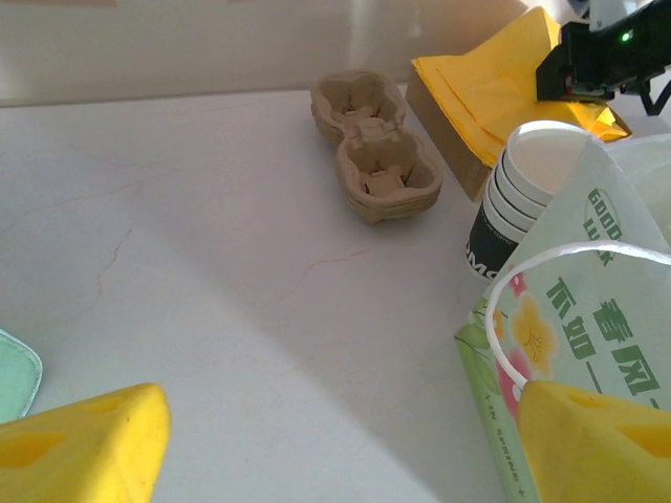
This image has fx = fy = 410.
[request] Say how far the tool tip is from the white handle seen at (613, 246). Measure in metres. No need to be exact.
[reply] 0.12 metres
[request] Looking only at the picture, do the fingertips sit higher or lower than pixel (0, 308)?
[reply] Lower
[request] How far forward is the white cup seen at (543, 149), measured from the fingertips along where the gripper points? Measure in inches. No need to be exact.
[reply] 11 inches
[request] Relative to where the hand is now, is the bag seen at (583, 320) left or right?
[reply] Right
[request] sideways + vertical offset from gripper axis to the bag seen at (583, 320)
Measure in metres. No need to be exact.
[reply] Right by 0.13 metres, down by 0.05 metres
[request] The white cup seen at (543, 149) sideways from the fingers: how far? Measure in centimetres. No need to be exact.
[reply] Right by 16 centimetres
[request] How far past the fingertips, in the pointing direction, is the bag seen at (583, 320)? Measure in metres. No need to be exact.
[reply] 0.11 metres
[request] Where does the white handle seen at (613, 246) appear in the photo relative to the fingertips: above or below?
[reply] Above
